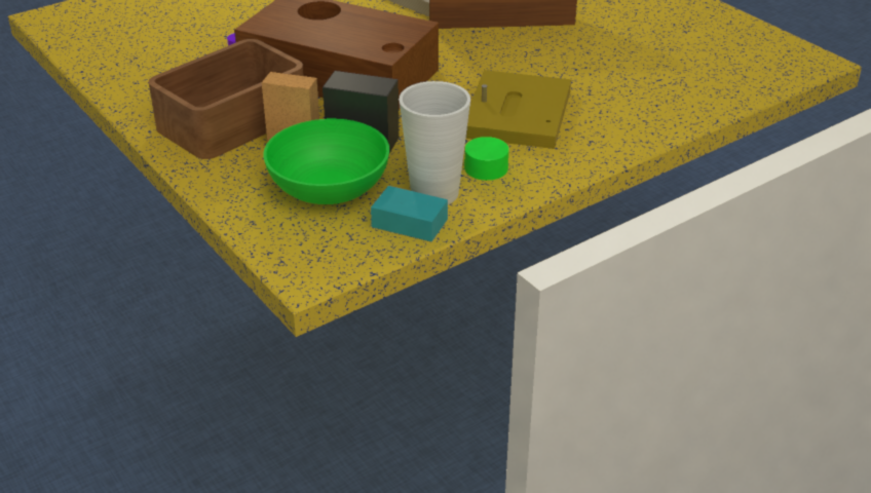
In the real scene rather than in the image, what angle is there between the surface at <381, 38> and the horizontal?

0°

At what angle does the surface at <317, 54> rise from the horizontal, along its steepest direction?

89°

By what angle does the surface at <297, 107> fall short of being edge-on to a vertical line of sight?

0°

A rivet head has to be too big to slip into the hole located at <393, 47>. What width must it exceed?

1.0 in

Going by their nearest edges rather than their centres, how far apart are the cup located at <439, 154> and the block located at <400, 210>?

0.5 in

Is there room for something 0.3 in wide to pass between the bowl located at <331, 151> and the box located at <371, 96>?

yes

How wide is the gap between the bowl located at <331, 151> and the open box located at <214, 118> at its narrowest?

2.6 in

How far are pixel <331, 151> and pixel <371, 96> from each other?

2.8 in

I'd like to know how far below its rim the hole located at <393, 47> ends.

0.2 in

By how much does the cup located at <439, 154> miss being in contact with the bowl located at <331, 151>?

0.7 in

